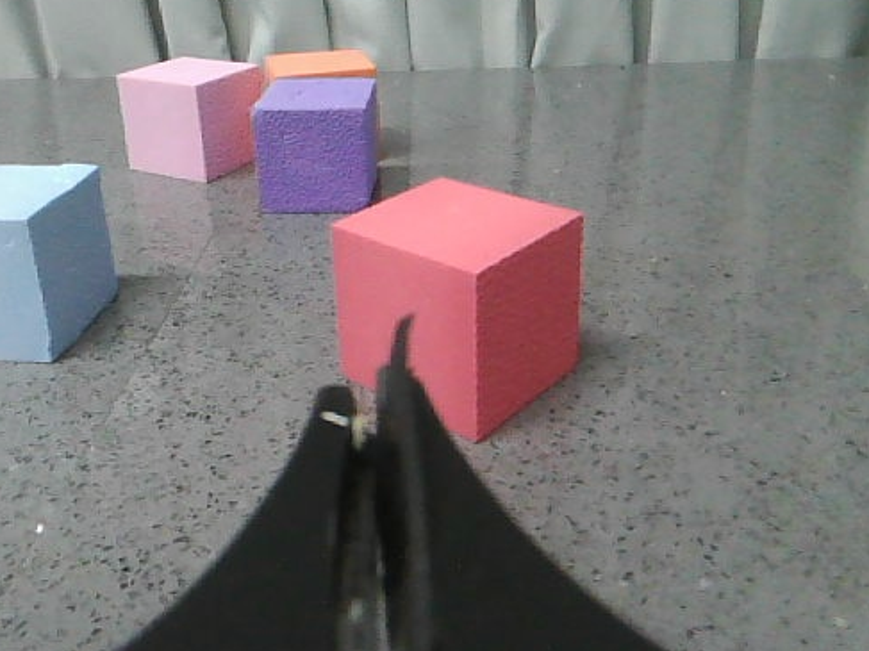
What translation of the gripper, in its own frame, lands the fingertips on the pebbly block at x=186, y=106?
Left 10.4 cm, then down 5.0 cm, then forward 39.4 cm
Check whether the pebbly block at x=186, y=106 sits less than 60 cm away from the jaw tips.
Yep
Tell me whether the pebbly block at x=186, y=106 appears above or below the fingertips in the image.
Above
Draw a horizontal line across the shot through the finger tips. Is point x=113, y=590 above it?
Nope
